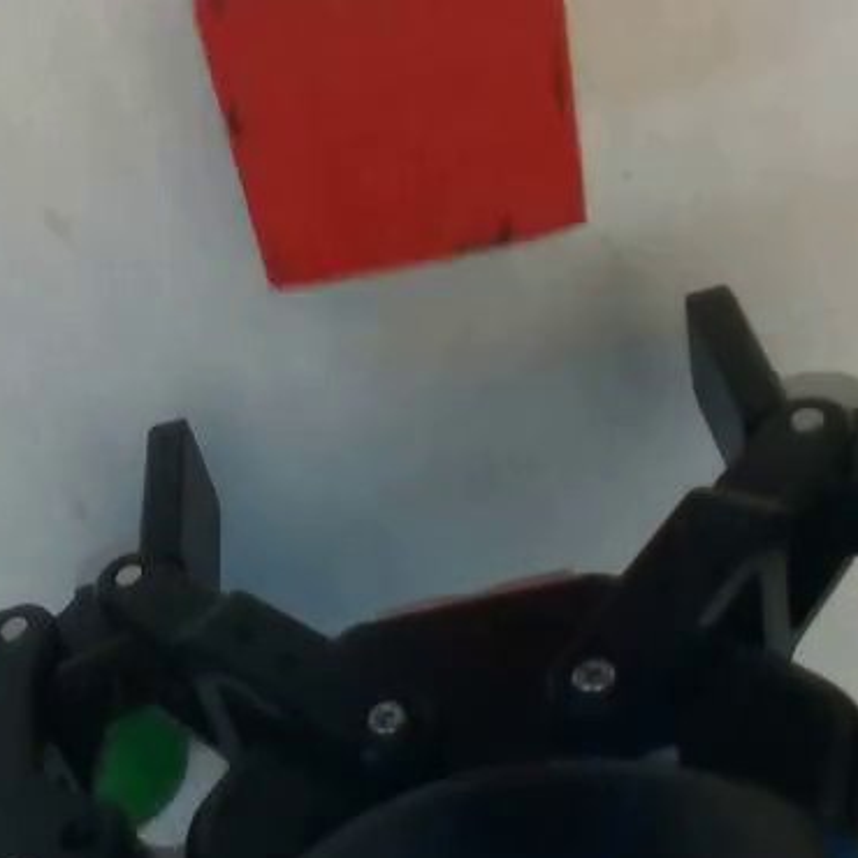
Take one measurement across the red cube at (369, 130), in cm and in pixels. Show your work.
True size ~ 4.9 cm
Endpoints: (230, 146), (576, 107)
Size in pixels = sqrt((576 - 230)**2 + (146 - 107)**2) = 348 px
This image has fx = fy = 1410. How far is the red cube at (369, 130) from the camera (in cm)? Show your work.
Distance = focal length * true size / size in pixels = 1410 * 4.9 / 348 = 19.9 cm
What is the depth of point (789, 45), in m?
0.239
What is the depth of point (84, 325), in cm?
28.2
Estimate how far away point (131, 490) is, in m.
0.307
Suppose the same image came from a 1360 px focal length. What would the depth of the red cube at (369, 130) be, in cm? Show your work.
Distance = focal length * true size / size in pixels = 1360 * 4.9 / 348 = 19.1 cm
